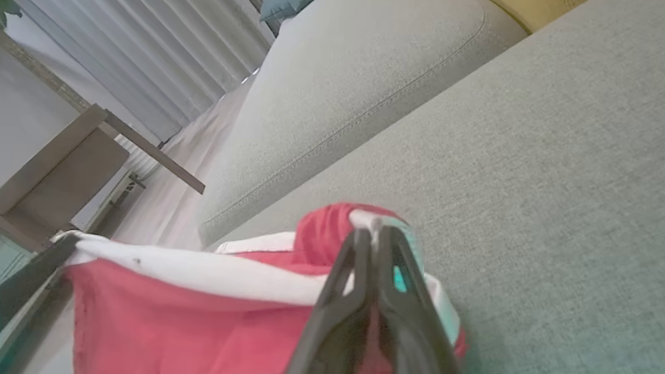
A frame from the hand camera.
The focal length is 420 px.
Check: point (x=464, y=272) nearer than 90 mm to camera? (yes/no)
No.
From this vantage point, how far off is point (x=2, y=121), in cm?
299.5
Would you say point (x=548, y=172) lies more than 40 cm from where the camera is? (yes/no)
No.
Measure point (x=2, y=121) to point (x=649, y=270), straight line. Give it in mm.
3722
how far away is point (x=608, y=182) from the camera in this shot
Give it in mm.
163
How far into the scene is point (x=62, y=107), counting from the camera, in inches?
136.0
